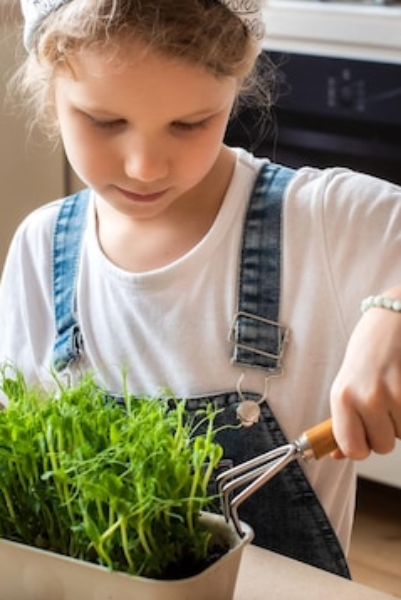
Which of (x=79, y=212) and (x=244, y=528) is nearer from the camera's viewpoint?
(x=244, y=528)

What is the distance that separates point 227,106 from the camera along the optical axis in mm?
1329

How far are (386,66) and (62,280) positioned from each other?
1455mm

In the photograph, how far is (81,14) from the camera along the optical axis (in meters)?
1.28

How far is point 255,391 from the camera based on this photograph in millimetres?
1427

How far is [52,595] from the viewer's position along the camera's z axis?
101cm

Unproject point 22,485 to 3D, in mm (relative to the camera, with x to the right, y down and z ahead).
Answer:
(-122, 127, 1029)

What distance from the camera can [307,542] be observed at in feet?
4.55

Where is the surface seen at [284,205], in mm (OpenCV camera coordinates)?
(82, -93, 1455)

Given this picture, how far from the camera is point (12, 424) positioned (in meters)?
1.04

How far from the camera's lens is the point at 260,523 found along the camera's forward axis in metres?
1.39

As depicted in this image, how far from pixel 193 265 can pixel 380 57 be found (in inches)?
58.9

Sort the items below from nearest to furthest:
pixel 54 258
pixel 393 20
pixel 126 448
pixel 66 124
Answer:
pixel 126 448 → pixel 66 124 → pixel 54 258 → pixel 393 20

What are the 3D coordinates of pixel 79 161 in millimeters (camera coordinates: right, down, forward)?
(-107, -122, 1310)

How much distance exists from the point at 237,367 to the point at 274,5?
172 centimetres

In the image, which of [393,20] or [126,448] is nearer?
[126,448]

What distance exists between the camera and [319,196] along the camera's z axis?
142 cm

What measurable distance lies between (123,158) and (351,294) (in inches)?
10.8

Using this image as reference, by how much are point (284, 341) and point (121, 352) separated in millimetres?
174

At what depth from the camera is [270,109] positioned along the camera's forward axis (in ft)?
10.0

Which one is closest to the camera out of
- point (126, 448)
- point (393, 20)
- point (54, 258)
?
point (126, 448)

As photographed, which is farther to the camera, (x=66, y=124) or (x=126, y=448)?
(x=66, y=124)

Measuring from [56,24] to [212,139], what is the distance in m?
0.17
